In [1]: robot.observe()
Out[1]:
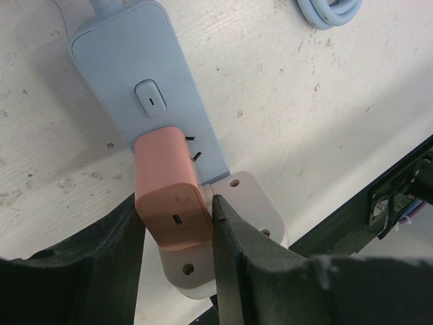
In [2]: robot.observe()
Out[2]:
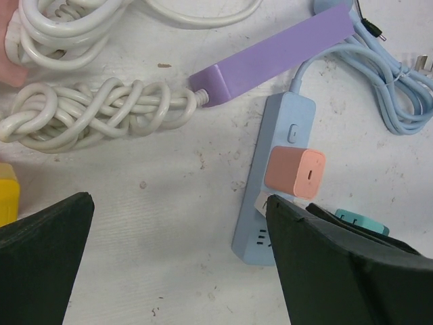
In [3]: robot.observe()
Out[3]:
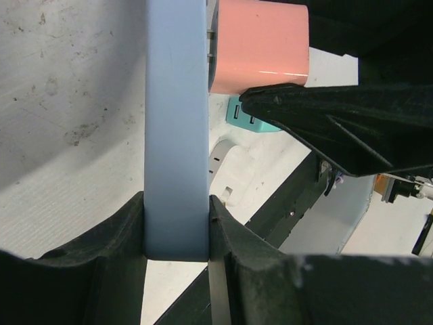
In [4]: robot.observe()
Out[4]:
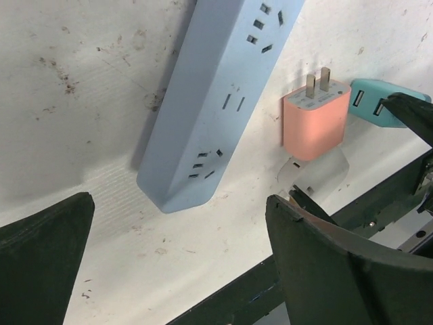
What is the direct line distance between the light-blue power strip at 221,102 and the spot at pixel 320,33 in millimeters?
about 101 mm

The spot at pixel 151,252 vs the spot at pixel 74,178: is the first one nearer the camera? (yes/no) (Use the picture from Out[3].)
yes

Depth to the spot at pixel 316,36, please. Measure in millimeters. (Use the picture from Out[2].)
about 267 mm

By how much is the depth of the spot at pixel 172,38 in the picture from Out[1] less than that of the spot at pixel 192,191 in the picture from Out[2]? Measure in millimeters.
166 mm

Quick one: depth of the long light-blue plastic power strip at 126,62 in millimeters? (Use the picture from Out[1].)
about 121 mm

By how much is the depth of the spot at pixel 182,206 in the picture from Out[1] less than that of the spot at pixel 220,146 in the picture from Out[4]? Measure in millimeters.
35 mm

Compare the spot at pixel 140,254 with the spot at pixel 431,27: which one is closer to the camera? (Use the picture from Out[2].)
the spot at pixel 140,254

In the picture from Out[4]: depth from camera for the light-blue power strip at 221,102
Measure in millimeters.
about 139 mm

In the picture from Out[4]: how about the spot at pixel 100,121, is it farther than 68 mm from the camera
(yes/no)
yes

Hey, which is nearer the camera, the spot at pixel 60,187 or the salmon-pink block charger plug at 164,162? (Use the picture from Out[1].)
the salmon-pink block charger plug at 164,162

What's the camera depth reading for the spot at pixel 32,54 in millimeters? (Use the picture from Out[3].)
about 138 mm

